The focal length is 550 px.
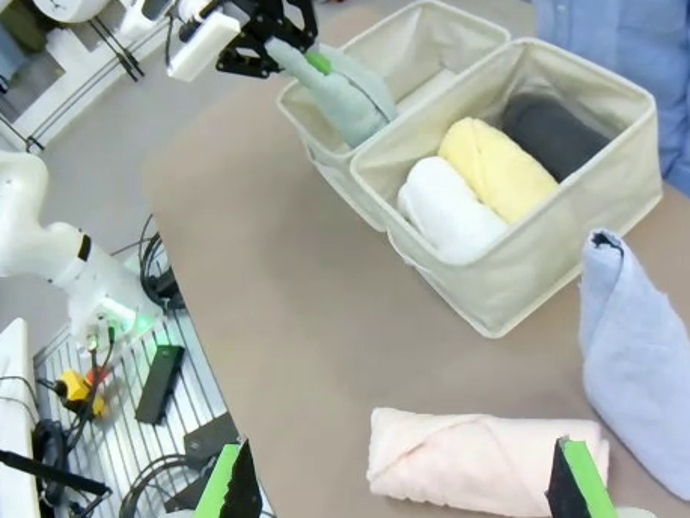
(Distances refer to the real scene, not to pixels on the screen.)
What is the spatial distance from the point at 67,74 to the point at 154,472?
403.4cm

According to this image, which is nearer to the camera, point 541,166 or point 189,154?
point 541,166

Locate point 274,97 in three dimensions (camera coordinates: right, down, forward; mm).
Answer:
(-140, -317, 1034)

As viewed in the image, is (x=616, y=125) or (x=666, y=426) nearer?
(x=666, y=426)

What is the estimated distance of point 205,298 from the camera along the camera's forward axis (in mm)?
796

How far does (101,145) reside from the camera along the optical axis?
3.443m

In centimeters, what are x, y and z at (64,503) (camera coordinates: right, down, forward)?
(-55.3, 45.4, 88.1)

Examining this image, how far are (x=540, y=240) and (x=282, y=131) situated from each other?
0.588 metres

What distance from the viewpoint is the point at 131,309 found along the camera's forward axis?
1040 mm

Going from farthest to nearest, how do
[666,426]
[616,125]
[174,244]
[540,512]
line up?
[174,244], [616,125], [540,512], [666,426]

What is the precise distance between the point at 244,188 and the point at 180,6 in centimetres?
47.1

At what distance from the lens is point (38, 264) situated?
866 millimetres

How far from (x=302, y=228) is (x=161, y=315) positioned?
1.373 ft

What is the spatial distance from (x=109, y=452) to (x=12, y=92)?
12.986 feet

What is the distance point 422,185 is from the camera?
0.616 metres

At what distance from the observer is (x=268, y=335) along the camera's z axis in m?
0.703

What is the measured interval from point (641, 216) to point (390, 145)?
0.300 m

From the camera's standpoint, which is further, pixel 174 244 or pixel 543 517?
pixel 174 244

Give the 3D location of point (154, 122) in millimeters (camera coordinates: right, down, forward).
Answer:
(-1190, -856, 3200)

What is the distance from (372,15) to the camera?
3.504ft

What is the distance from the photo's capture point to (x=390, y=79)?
0.815 metres

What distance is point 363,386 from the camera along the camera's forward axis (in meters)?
0.602

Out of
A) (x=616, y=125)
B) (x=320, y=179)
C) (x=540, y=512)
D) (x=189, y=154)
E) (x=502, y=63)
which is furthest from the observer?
(x=189, y=154)
